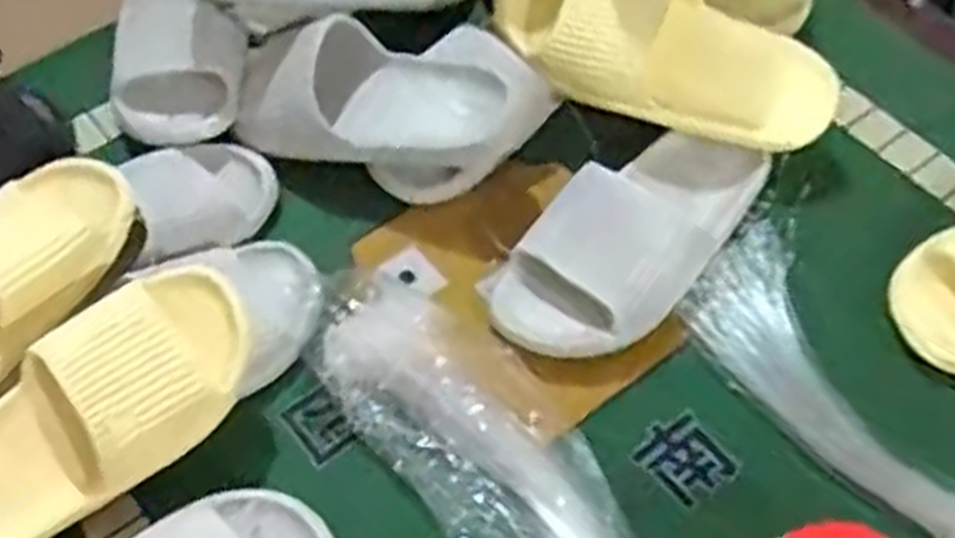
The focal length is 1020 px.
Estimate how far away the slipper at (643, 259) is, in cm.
75.9
